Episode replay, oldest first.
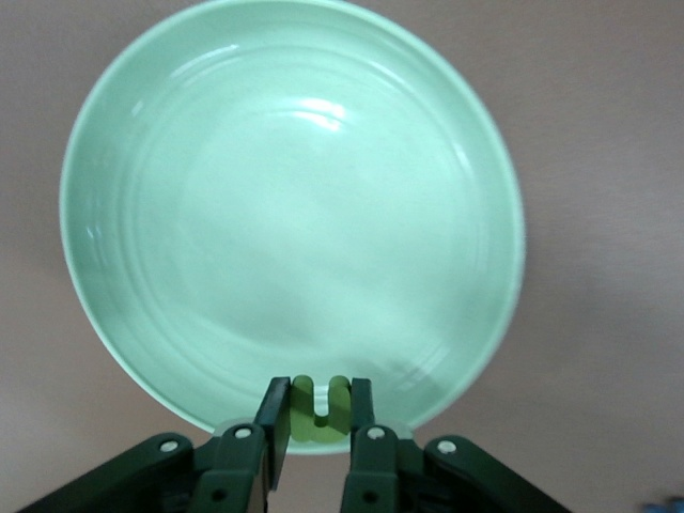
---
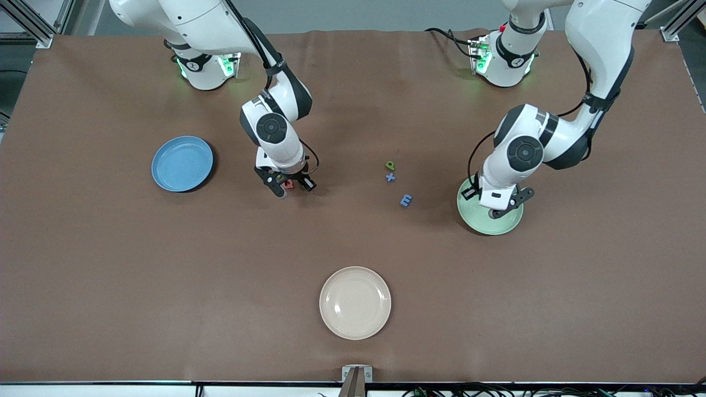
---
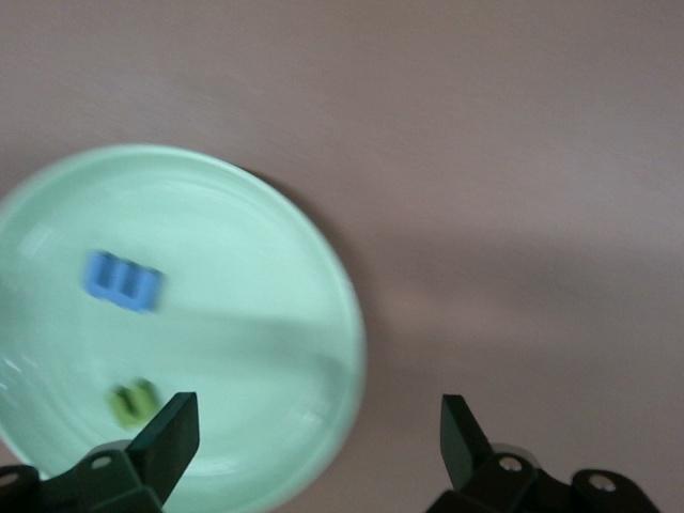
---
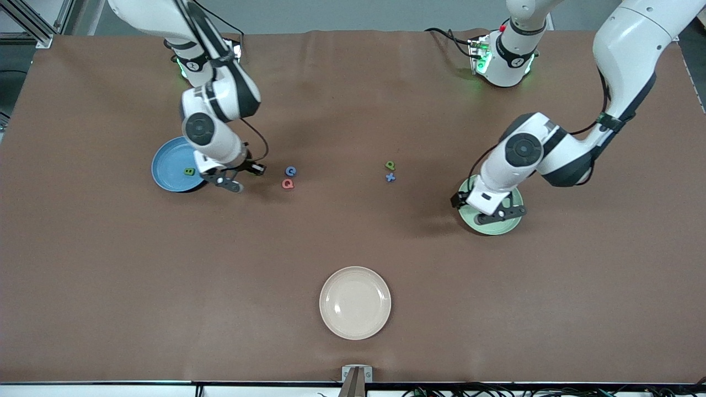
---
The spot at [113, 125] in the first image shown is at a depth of 177 mm.
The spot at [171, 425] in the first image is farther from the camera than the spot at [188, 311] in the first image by 34 mm.
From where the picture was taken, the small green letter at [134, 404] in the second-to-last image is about 231 mm away.
